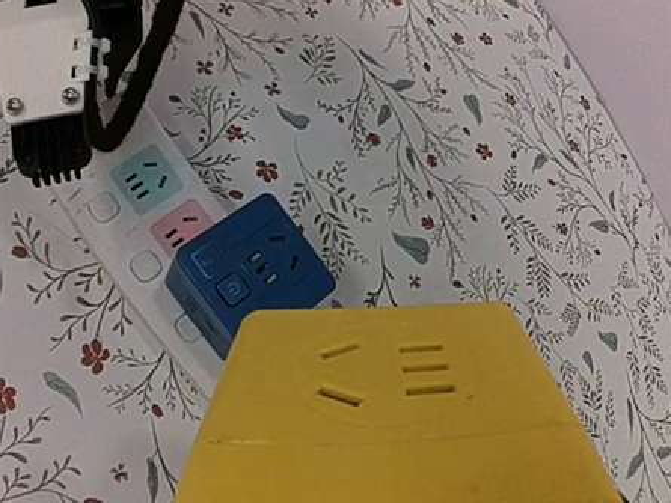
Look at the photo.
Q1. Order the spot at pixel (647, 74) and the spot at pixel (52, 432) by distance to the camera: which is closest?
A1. That would be the spot at pixel (52, 432).

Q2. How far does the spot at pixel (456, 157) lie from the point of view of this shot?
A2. I'd estimate 423 mm.

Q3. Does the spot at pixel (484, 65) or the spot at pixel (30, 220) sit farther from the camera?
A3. Probably the spot at pixel (484, 65).

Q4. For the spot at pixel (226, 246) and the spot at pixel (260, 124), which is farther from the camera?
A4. It's the spot at pixel (260, 124).

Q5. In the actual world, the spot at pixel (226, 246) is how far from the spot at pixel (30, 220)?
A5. Looks like 144 mm.

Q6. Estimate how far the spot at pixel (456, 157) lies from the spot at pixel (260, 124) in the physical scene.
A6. Just about 169 mm.

